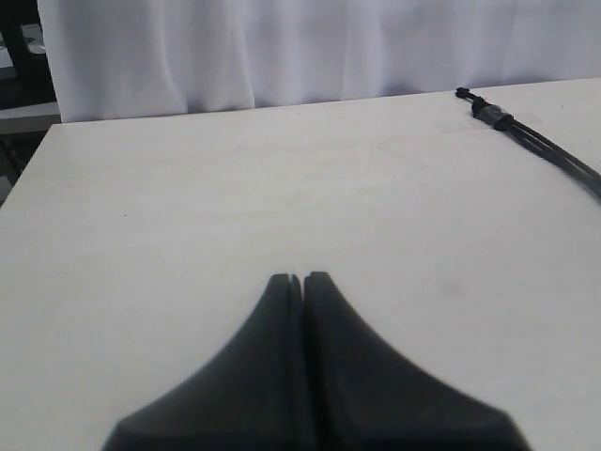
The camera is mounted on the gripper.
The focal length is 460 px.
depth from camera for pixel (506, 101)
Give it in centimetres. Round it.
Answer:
66 centimetres.
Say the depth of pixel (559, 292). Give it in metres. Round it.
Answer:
0.36 metres.
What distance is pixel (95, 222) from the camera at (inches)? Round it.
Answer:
18 inches.
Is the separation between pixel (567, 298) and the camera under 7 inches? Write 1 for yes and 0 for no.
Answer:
0
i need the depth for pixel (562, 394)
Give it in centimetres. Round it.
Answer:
29 centimetres.
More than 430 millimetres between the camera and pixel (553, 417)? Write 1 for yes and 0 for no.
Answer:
0
